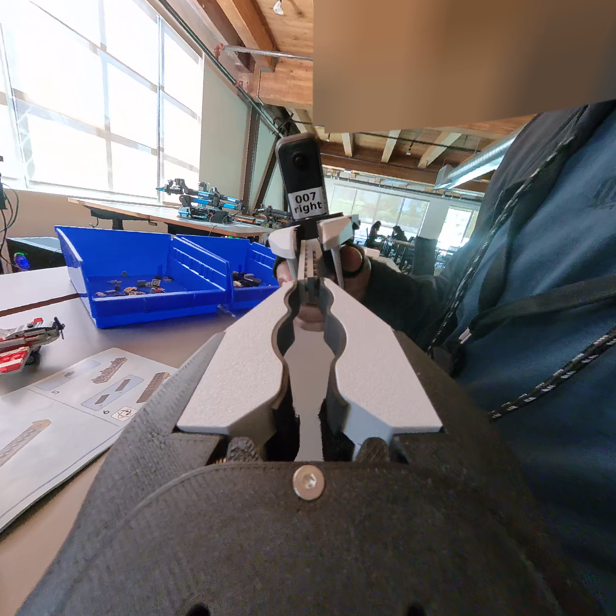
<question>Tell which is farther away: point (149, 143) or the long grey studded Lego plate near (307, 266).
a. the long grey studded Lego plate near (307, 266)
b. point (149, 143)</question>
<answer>b.</answer>
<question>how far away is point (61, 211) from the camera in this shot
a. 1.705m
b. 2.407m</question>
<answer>b.</answer>
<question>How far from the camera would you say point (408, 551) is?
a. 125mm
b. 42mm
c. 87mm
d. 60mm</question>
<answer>b.</answer>
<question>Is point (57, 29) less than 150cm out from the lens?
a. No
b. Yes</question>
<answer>a.</answer>
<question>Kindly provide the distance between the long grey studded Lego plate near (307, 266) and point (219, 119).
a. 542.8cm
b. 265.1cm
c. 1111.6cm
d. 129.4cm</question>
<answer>a.</answer>
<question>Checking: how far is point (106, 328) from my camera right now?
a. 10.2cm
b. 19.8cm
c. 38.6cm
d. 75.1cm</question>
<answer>c.</answer>
